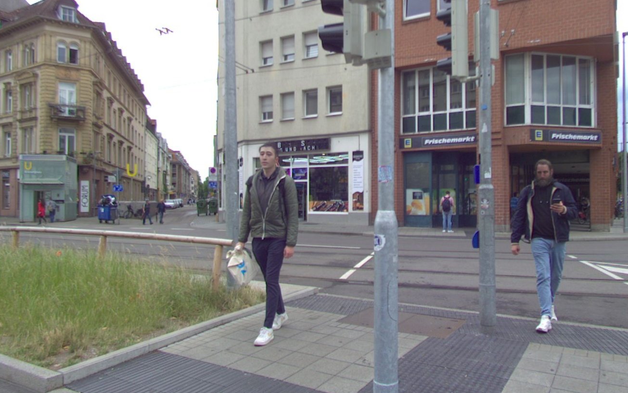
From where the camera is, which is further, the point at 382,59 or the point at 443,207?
the point at 443,207

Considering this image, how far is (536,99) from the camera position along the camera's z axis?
65.1 feet

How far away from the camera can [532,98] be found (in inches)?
769

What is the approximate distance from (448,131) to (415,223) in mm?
4347

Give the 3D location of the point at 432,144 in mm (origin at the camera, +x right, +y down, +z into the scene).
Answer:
(5379, -2286, 21450)

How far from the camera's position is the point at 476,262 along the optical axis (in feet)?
35.1

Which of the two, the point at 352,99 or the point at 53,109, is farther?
the point at 53,109

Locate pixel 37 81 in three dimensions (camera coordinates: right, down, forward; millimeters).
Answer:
(-22196, -9042, 39148)

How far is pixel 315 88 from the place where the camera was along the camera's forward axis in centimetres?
2441

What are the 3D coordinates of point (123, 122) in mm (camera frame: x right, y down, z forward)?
(-22239, -8458, 56804)

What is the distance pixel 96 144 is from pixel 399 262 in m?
39.4

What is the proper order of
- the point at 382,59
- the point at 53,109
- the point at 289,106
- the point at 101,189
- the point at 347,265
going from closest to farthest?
the point at 382,59
the point at 347,265
the point at 289,106
the point at 53,109
the point at 101,189

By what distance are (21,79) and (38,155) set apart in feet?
22.0

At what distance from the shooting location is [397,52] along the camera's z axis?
3.05 m

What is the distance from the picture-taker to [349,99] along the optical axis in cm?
2328

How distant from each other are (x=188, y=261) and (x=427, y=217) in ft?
43.7

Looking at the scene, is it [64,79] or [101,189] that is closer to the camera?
[64,79]

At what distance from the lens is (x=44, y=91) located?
38.6m

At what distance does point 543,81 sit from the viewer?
771 inches

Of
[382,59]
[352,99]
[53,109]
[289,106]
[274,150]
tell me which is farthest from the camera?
[53,109]

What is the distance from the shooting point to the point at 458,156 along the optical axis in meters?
22.1

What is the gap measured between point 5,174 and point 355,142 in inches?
1328

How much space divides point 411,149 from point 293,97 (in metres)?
7.22
